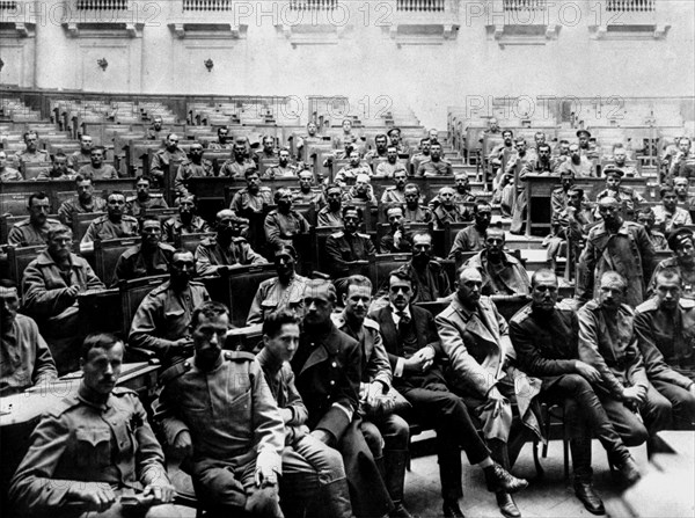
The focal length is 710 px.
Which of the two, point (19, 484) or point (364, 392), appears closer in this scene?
point (19, 484)

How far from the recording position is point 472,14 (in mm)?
14875

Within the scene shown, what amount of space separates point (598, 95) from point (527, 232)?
7835 mm

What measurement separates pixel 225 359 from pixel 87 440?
606 millimetres

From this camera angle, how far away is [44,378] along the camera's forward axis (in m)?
3.20

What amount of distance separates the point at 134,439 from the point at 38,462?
1.09 ft

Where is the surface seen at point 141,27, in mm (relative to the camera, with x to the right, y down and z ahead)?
(-4375, -4929, 15078)

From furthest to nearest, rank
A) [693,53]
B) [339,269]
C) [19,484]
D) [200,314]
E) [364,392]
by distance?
[693,53] → [339,269] → [364,392] → [200,314] → [19,484]

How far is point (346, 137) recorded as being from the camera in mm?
10461

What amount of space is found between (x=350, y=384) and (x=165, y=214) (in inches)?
151

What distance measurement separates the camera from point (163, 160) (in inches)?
332

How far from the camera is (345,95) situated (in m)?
14.9

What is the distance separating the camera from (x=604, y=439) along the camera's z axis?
10.9 feet

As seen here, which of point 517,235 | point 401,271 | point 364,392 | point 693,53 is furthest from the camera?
point 693,53

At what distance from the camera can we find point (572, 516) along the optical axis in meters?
3.17

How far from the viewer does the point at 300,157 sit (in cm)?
1017

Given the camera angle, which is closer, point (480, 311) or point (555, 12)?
point (480, 311)

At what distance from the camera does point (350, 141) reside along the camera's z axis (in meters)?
10.0

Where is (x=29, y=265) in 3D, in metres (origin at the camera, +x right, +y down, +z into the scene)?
(-1.98, 0.04, 4.41)

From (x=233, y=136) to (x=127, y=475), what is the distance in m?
8.60

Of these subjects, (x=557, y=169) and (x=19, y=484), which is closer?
(x=19, y=484)

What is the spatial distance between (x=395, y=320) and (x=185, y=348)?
1.09 m

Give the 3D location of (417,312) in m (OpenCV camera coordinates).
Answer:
(0.37, 0.28, 3.75)
